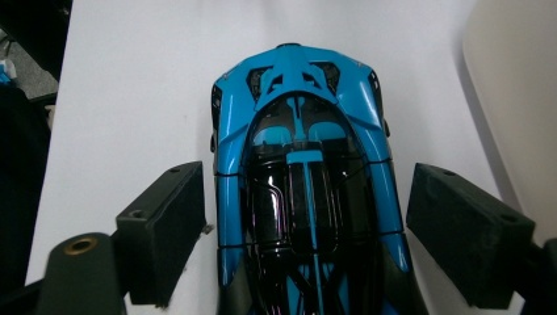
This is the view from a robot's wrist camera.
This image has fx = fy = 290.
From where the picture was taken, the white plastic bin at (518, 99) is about 0.131 m away.
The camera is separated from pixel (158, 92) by 0.144 m.
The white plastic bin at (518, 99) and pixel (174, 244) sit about 0.158 m from each other.
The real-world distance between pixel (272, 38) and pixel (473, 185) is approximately 0.117 m.
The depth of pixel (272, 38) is 0.151 m.
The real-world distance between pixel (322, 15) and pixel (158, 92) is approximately 0.096 m.
